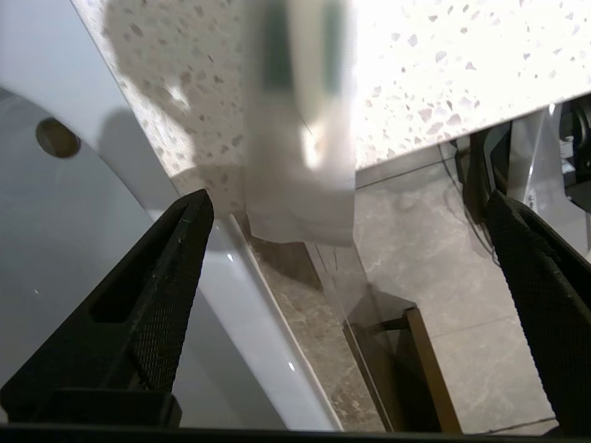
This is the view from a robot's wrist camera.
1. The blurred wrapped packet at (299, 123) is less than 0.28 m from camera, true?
Yes.
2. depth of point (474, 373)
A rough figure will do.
Approx. 1.33 m.
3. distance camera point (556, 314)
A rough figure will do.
Approx. 0.08 m.
